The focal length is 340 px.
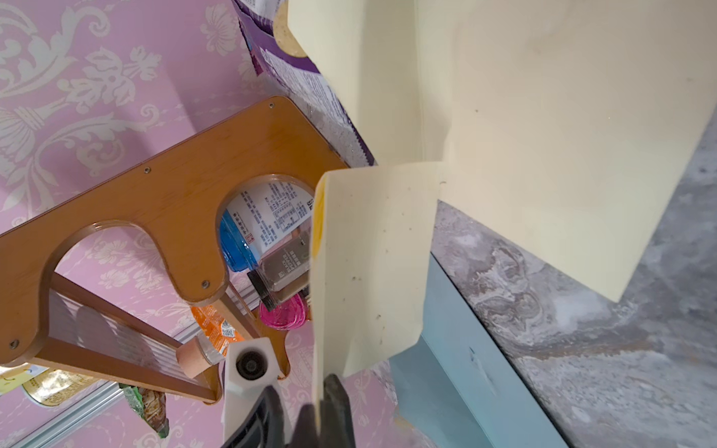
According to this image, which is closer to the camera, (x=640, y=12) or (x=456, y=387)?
(x=640, y=12)

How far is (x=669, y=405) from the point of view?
167mm

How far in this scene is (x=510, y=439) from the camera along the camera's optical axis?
1.050 feet

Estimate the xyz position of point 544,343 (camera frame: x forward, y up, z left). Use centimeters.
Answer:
(21.6, -6.6, -10.7)

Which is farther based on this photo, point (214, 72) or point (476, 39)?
point (214, 72)

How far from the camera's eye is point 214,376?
2.107 feet

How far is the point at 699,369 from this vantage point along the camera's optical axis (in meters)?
0.149

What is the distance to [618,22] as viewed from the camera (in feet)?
0.364

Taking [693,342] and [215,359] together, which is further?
[215,359]

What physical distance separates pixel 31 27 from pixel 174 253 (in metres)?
0.206

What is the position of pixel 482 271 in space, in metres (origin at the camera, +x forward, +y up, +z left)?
(0.231, -0.029, -0.077)

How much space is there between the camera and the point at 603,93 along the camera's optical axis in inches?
4.86

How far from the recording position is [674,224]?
129mm

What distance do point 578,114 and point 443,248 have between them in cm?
13.4

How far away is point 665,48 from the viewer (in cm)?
10.6

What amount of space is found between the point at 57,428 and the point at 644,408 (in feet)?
3.220

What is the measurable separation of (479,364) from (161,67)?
15.80 inches
